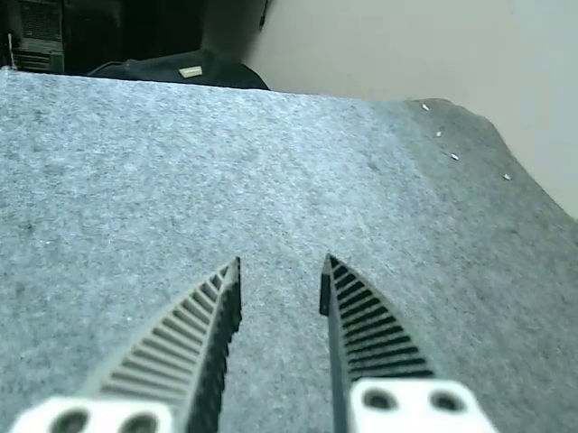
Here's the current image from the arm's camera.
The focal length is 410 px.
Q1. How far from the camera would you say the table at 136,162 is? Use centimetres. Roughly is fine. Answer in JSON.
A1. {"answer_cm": 27}

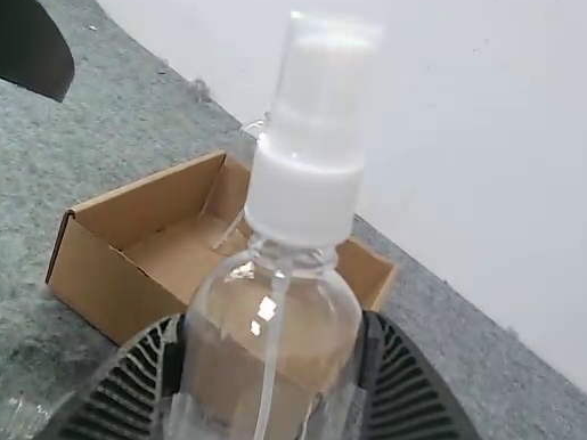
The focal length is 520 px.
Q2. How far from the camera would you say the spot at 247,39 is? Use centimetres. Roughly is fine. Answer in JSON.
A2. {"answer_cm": 51}

